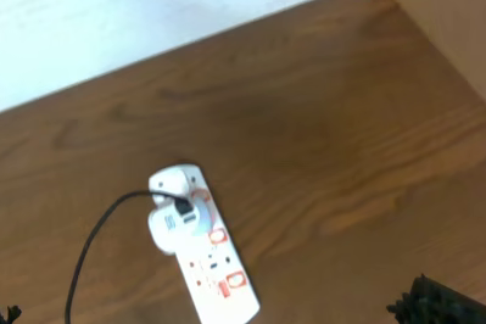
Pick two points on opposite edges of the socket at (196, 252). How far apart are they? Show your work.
Actual size ≈ 6.7 cm
Edge pixels: (178, 261), (230, 238)
Size in pixels = √((230 − 178)² + (261 − 238)²) = 57 px
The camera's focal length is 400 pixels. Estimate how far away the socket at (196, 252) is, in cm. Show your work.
Distance = focal length × actual size ÷ size in pixels = 400 × 6.7 ÷ 57 = 47.0 cm
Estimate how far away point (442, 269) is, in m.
0.448
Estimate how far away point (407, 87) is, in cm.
56.2
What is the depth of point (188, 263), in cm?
45.8
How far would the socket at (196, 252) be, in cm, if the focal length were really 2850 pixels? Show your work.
Distance = focal length × actual size ÷ size in pixels = 2850 × 6.7 ÷ 57 = 335.0 cm
